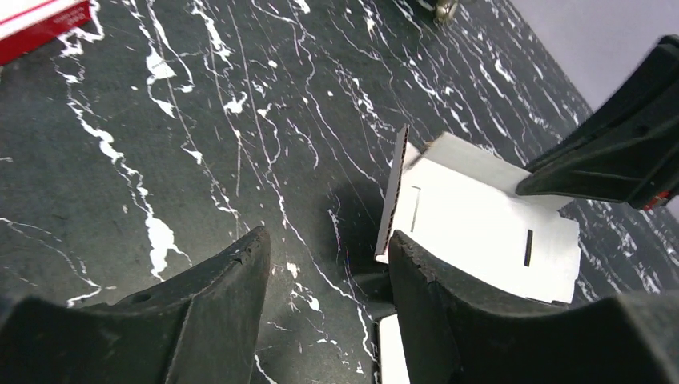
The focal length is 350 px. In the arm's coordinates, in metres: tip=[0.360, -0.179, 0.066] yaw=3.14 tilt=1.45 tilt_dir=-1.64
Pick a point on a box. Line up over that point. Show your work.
Box: at (36, 20)
Spot straight below the gripper: (281, 271)
Gap right in the image ≈ -0.142 m
Gap up in the image ≈ 0.095 m
Image right, in the arm's axes = (cos(yaw), sin(yaw)) = (cos(3.14), sin(3.14)) = (-1.000, 0.002)
Image up, in the arm's axes = (-sin(yaw), cos(yaw)) = (-0.002, -1.000)
Move = gap right × image right + gap up × image up = -0.142 × (-1.000, 0.002) + 0.095 × (-0.002, -1.000) = (0.142, -0.095) m
Target = tip + move = (0.360, -0.179) + (0.142, -0.095) = (0.502, -0.274) m
Length of the move = √(0.142² + (-0.095)²) = 0.171 m
Lined up already (within 0.02 m)? 0.171 ≥ 0.02, so no
